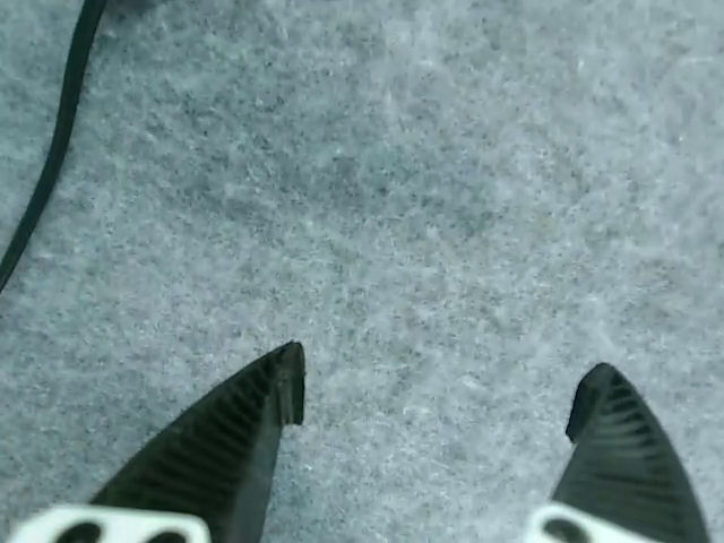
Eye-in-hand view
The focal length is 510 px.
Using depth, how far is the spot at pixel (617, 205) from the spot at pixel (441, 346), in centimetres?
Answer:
About 7.3 centimetres, straight-line.
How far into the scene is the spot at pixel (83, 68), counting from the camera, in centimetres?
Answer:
The depth is 16.2 centimetres.
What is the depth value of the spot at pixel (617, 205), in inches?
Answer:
The depth is 6.6 inches.
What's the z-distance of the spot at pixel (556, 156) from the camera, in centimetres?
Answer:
Roughly 16.5 centimetres from the viewpoint.
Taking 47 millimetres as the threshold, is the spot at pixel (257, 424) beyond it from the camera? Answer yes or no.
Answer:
yes
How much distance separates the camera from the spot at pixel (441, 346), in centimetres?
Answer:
Somewhere near 17.7 centimetres.
